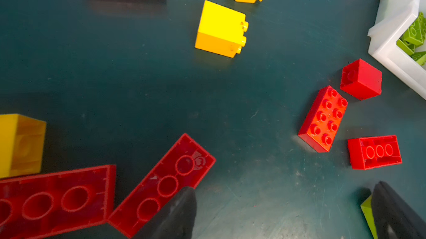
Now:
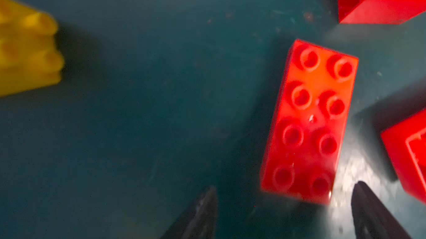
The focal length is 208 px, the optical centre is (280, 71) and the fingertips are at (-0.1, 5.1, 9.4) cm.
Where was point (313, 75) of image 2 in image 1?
[334, 99]
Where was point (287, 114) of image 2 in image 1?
[322, 109]
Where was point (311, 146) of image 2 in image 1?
[328, 124]
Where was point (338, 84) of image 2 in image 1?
[341, 106]
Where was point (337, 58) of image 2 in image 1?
[342, 98]
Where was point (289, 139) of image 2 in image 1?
[321, 118]
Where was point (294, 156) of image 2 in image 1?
[321, 125]
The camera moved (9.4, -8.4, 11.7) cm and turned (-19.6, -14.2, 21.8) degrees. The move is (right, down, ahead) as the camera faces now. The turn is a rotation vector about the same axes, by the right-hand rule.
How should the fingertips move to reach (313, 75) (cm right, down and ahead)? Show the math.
In image 1: (334, 99)
Lens distortion: small
Corrected for the turn = (334, 99) rotated by (19.6, 14.2, -21.8) degrees = (389, -9)
Disparity in y = -9 - 75 = -84 px
Pixels from centre = -9 - 71 = -80 px
Depth = (focal length * move down - pixels from centre * move ahead) / disparity = (208 * (-8.4) - (-80) * 11.7) / (-84) = (-1747.2 - (-936)) / (-84) = -811.2 / (-84) = 9.7 cm
Right of the camera = (x - centre x) * depth / focal length = (313 - 280) * 9.7 / 208 = 1.5 cm
Down from the camera = (y - centre y) * depth / focal length = (75 - 71) * 9.7 / 208 = 0.2 cm
From the fingertips = (right, down, depth) - fingertips = (1.5, 0.2, 9.7) - (-0.1, 5.1, 9.4) = (1.6, -4.9, 0.3) cm
Between the fingers? no
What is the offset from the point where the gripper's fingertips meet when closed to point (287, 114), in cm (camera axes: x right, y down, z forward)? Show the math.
In image 1: (322, 109)
Lens distortion: small
Corrected for the turn = (322, 109) rotated by (19.6, 14.2, -21.8) degrees = (378, 8)
Disparity in y = 8 - 114 = -106 px
Pixels from centre = 8 - 71 = -63 px
Depth = (focal length * move down - pixels from centre * move ahead) / disparity = (208 * (-8.4) - (-63) * 11.7) / (-106) = (-1747.2 - (-737.1)) / (-106) = -1010.1 / (-106) = 9.5 cm
Right of the camera: about 0.3 cm
Down from the camera: about 1.8 cm
From the fingertips = (right, down, depth) - fingertips = (0.3, 1.8, 9.5) - (-0.1, 5.1, 9.4) = (0.4, -3.3, 0.1) cm
Between the fingers? no
